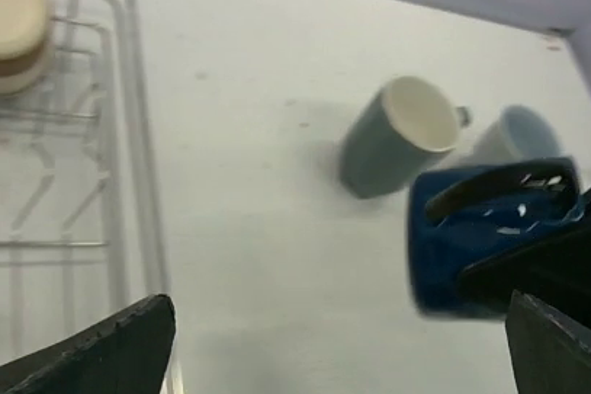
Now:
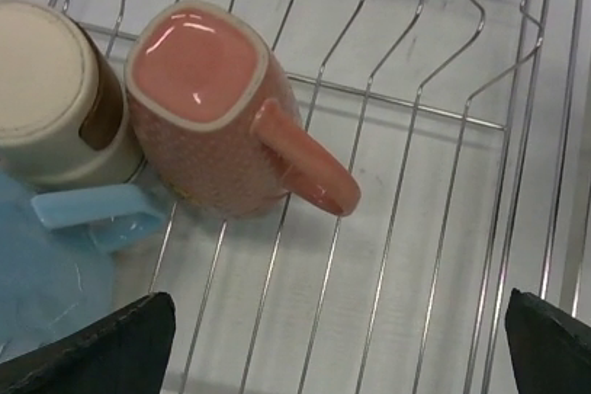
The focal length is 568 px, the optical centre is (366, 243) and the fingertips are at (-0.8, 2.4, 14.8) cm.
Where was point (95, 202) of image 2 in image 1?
out of view
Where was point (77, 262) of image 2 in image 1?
out of view
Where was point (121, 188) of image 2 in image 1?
out of view
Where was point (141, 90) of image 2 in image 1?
out of view
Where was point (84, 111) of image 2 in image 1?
out of view
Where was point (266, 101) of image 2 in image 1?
out of view
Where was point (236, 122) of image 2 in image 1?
out of view
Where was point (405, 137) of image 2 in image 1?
[13, 272]
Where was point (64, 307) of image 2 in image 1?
out of view
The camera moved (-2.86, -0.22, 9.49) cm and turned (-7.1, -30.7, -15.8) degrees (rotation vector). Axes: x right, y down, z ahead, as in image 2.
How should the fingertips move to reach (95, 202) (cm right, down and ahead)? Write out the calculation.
Match in image 1: out of view, so can't triangulate
Depth by eye: about 23.3 cm
Right of the camera = (x - centre x) * depth / focal length = (95 - 366) * 23.3 / 568 = -11.1 cm
Down from the camera = (y - centre y) * depth / focal length = (202 - 243) * 23.3 / 568 = -1.7 cm
From the fingertips = (right, down, depth) - fingertips = (-11.1, -1.7, 23.3) - (-0.8, 2.4, 14.8) = (-10.3, -4.1, 8.5) cm
Would closing now pinch that exact spot? no
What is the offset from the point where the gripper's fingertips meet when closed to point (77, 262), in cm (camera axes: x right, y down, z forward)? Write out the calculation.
Match in image 1: out of view, so can't triangulate
Depth by eye: about 24.2 cm
Right of the camera = (x - centre x) * depth / focal length = (77 - 366) * 24.2 / 568 = -12.3 cm
Down from the camera = (y - centre y) * depth / focal length = (262 - 243) * 24.2 / 568 = 0.8 cm
From the fingertips = (right, down, depth) - fingertips = (-12.3, 0.8, 24.2) - (-0.8, 2.4, 14.8) = (-11.5, -1.6, 9.4) cm
Would closing now pinch that exact spot? no
